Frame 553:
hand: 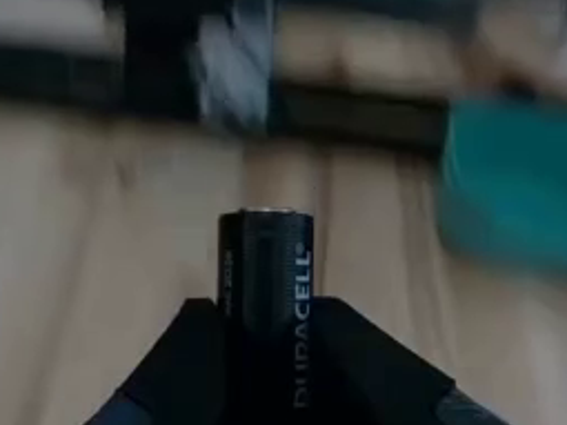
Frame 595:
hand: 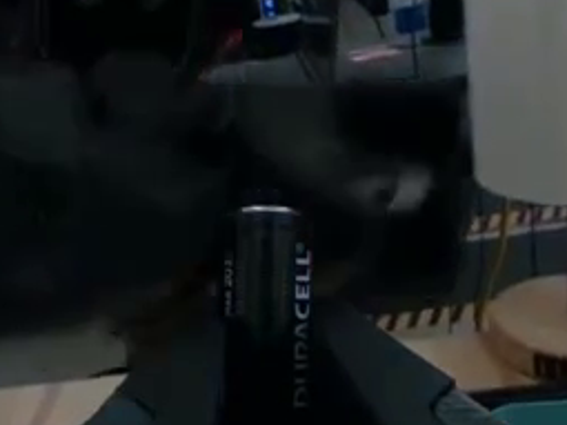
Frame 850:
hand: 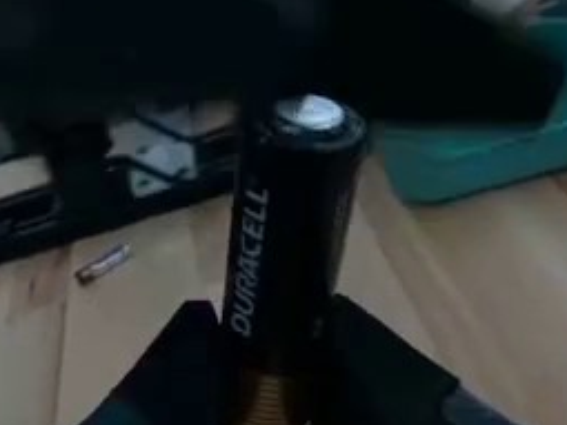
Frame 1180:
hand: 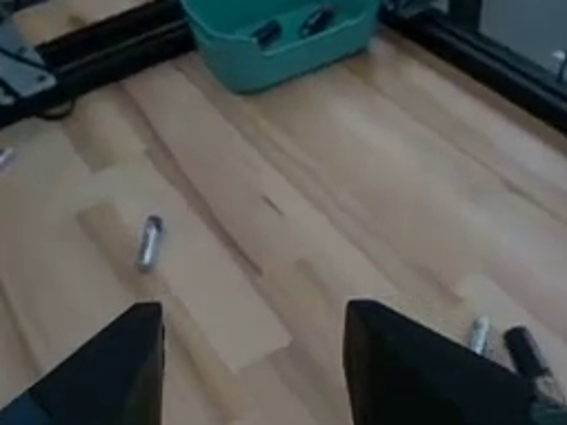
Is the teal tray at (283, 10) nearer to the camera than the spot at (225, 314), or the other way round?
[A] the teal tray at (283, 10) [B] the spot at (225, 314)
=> B
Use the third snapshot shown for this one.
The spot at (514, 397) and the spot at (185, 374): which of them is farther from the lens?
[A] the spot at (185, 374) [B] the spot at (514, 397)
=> B
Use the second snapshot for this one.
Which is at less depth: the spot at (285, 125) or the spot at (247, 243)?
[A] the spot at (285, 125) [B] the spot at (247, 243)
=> B
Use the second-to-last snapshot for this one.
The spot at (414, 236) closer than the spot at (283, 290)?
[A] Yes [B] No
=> B
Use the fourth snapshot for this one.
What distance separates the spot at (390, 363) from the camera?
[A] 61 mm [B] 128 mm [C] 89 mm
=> C
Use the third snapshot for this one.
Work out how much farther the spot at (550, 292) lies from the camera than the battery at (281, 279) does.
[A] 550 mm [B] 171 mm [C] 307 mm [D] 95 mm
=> C
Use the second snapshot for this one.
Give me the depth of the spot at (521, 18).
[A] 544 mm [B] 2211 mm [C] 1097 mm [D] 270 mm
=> A
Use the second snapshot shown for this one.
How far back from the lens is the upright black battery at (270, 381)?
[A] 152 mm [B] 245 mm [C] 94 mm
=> C
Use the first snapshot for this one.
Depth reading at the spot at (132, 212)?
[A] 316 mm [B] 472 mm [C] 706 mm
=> B
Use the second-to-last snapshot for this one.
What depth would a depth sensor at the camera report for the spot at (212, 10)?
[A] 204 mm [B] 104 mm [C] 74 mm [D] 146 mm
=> C
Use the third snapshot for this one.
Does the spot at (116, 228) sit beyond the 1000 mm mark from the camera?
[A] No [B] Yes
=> A
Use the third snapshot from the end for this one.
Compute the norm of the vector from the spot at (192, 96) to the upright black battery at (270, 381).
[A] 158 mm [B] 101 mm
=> B
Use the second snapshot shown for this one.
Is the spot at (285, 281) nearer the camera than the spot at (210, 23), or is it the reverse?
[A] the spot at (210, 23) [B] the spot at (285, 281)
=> B
